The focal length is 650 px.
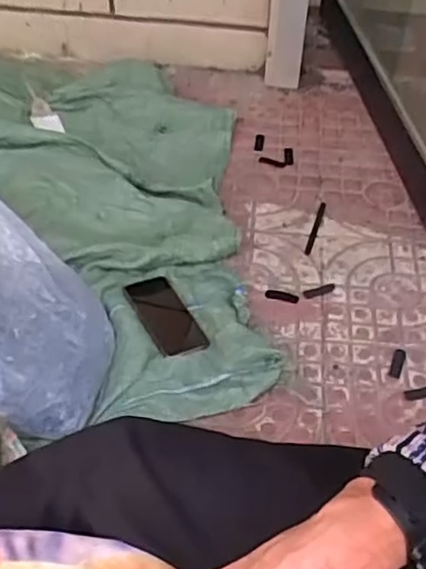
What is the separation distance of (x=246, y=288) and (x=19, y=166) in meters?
0.457

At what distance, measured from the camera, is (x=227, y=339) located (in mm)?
978

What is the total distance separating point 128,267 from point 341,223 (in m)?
0.430

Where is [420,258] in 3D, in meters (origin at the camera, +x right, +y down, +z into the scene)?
(0.384, -0.043, 1.192)

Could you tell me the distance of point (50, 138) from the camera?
1222mm

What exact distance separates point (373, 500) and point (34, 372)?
60.2 cm

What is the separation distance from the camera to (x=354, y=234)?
1.227 m

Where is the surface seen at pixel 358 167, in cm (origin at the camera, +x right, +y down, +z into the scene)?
(31.0, -23.9, 139.6)

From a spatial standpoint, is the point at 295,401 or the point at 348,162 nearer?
the point at 295,401

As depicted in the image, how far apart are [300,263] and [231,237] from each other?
0.132 meters

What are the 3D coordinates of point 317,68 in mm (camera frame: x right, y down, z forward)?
(254, -507, 1619)

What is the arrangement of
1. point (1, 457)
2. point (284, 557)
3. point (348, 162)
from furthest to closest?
point (348, 162) > point (1, 457) > point (284, 557)

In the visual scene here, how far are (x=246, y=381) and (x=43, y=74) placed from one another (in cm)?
92.5

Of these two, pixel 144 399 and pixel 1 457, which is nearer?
pixel 1 457

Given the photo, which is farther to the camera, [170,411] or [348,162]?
[348,162]

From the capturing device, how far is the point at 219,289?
1.085 meters

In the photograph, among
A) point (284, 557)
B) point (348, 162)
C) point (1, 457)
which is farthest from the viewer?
point (348, 162)

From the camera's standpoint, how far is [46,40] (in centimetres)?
154.3

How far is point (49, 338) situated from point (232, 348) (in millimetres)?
266

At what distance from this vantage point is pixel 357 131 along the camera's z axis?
58.35 inches

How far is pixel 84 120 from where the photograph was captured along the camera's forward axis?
1.332 metres

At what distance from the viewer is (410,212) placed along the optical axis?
1.288m

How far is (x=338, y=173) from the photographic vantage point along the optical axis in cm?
136.5
